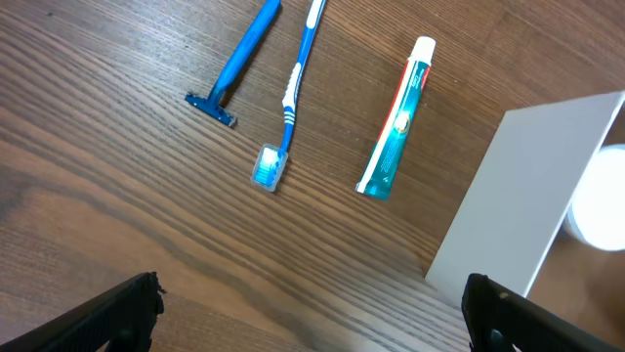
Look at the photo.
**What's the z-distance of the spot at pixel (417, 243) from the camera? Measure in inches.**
11.9 inches.

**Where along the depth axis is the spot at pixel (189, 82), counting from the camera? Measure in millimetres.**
264 millimetres.

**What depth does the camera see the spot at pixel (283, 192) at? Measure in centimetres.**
28.1 centimetres.

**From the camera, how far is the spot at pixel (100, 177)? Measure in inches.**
10.2 inches.

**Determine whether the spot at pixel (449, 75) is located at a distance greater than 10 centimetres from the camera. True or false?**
True.

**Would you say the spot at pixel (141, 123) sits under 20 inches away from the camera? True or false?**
True.

